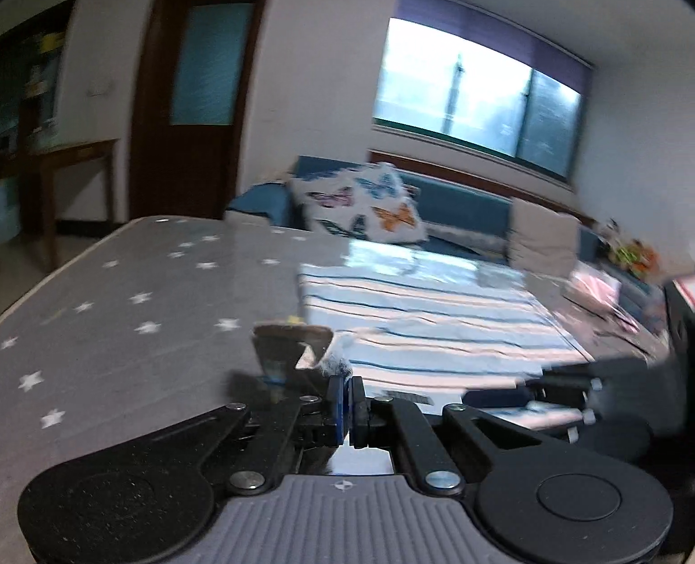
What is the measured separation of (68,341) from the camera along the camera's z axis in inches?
10.19

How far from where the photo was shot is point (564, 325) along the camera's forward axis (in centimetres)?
50.7

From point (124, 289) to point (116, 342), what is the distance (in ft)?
0.387

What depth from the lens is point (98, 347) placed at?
266mm

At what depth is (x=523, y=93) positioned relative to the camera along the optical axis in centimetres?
242.2

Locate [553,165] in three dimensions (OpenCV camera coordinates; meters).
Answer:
(2.003, -1.177, 2.689)

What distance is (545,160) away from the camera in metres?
2.670

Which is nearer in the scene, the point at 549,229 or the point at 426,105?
the point at 549,229

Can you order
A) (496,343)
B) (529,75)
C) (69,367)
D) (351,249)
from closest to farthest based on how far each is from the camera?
(69,367) → (496,343) → (351,249) → (529,75)

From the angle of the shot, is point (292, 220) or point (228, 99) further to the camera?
point (228, 99)

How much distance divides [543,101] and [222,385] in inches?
134.56

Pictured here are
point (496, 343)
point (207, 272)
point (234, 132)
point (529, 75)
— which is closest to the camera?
point (496, 343)

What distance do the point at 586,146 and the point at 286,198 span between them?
2.885 m

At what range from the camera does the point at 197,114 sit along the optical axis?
2.135m

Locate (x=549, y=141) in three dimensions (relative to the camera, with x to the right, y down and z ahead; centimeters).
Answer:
(192.0, -138.4, 259.0)

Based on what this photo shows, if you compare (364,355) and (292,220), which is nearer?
(364,355)

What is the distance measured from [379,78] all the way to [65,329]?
2104 mm

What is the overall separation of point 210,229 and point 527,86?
123.43 inches

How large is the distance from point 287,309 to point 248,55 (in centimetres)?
202.9

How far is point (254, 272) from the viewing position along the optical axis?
47.8 centimetres

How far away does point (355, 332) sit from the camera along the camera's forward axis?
370 mm

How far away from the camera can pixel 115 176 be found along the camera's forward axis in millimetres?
1934

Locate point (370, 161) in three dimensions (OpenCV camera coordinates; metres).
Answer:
(0.158, -0.838, 2.213)
